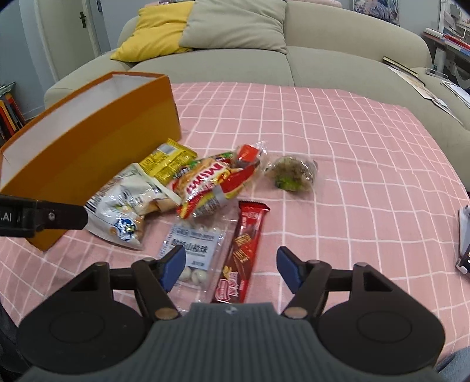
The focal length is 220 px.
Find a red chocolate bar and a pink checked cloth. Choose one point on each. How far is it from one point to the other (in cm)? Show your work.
Red chocolate bar: at (244, 252), depth ≈ 19.9 cm
Pink checked cloth: at (352, 153), depth ≈ 30.2 cm
Offset in the image plane ≈ 21.3 cm
Depth offset = 30.2 - 19.9 = 10.3 cm
Total distance = √(offset in the image plane² + depth offset²) = √(21.3² + 10.3²) = 23.7 cm
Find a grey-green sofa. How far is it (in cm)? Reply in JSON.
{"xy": [322, 62], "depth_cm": 63.2}
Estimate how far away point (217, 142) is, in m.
0.33
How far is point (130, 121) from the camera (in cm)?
25.5
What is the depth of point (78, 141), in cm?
20.7
